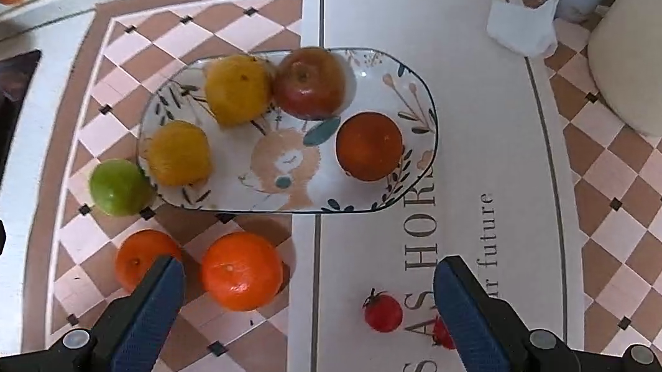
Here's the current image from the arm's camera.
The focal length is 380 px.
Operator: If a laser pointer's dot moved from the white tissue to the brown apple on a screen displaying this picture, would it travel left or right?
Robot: left
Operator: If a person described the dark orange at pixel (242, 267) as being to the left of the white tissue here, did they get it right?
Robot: yes
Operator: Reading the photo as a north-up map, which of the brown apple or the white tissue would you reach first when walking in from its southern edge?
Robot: the brown apple
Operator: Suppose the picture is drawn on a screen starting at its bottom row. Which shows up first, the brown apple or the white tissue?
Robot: the brown apple
